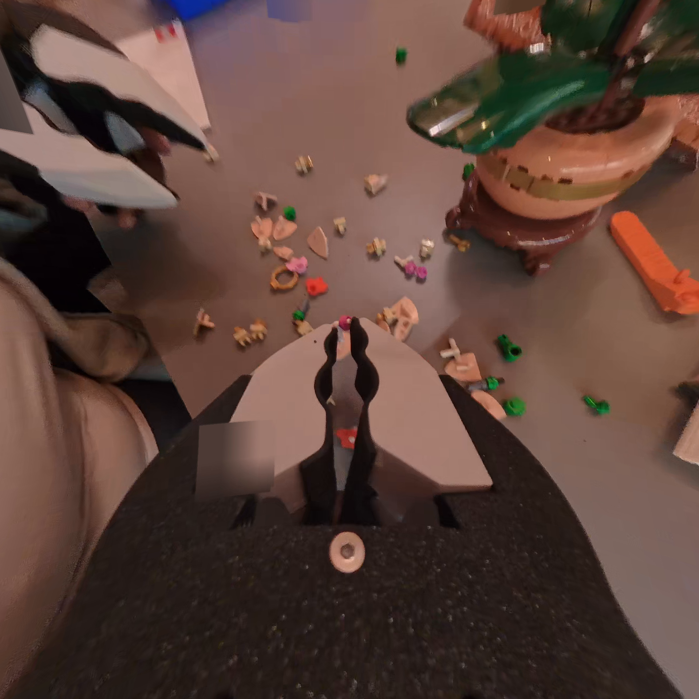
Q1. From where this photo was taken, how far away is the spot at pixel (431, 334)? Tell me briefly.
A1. Close to 18.1 centimeters.

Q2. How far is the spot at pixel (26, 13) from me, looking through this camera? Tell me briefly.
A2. It's roughly 15.0 centimeters from the lens.

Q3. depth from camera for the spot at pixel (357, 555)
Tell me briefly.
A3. 5.0 centimeters.

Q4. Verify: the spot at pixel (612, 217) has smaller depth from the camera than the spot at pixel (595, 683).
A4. Nope

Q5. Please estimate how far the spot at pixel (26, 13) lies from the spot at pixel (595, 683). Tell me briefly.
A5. I get 31.3 centimeters.

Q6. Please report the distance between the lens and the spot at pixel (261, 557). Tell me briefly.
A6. I'd say 4.9 centimeters.

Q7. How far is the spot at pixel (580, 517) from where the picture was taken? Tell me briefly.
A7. Approximately 13.9 centimeters.

